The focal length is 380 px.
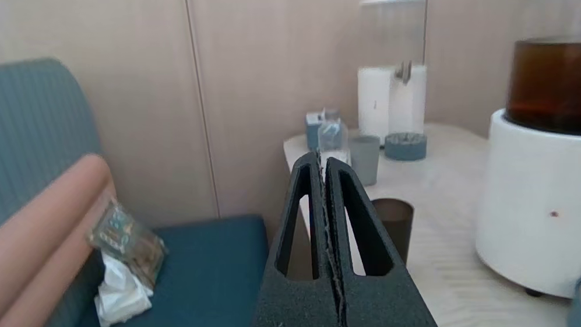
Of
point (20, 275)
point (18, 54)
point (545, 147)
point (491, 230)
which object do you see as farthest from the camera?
point (18, 54)

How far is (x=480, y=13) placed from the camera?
1.42 meters

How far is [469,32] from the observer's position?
1438 mm

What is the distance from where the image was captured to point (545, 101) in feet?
1.57

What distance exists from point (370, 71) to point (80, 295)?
3.439 ft

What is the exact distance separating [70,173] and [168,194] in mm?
486

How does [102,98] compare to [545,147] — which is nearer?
[545,147]

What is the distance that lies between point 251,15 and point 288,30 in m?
0.14

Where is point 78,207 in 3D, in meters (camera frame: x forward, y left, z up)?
(0.959, 0.543, -0.114)

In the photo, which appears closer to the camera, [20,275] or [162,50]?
[20,275]

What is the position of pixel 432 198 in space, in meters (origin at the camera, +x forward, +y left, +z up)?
(0.856, -0.319, -0.080)

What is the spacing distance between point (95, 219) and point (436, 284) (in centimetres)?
90.8

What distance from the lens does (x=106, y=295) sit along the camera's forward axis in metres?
0.98

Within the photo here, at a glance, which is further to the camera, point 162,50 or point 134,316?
point 162,50

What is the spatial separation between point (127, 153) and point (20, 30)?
0.49 meters

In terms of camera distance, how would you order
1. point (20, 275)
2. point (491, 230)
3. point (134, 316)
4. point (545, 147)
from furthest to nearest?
point (134, 316) > point (20, 275) > point (491, 230) > point (545, 147)

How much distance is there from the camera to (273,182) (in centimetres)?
154.0

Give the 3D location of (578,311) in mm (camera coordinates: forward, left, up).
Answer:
(450, -346, -178)

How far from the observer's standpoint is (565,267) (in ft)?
1.60

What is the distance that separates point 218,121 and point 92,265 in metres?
0.64

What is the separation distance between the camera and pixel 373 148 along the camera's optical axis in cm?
92.1

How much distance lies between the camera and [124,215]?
46.09 inches

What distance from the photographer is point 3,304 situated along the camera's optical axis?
0.63 meters
